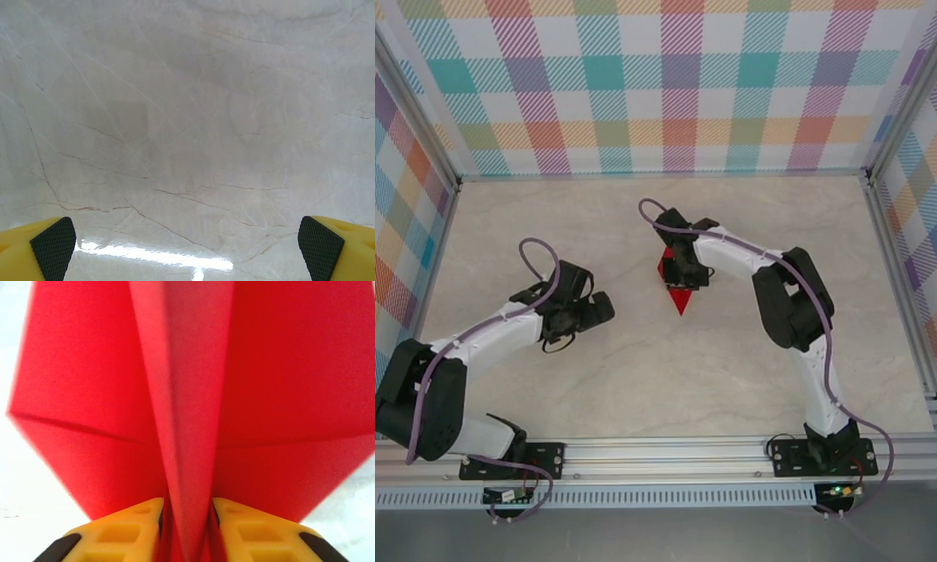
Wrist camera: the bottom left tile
- distance from camera to the red wings seen at (275, 381) in metres?
- Its depth is about 0.078 metres.
- Taking depth into account, what's the distance between the red wings seen at (275, 381) and the spot at (328, 293) in metres?
- Looks like 0.030 metres.
- Please tell me the depth of the spot at (250, 523) as seen from the camera. (Unit: metres)
- Its depth is about 0.068 metres.
